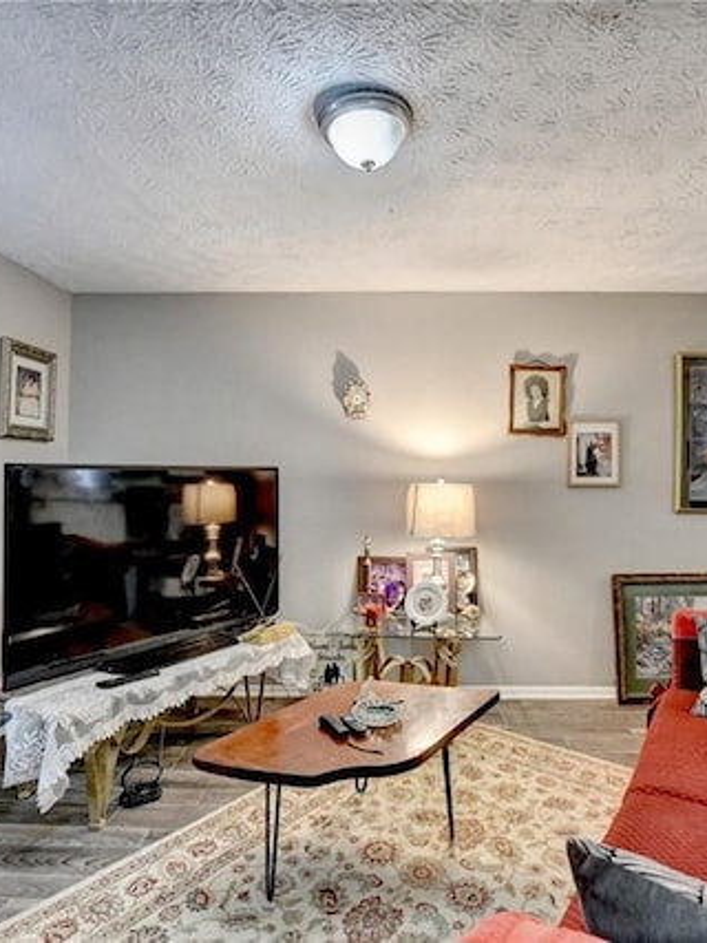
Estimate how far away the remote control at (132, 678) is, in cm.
265.2
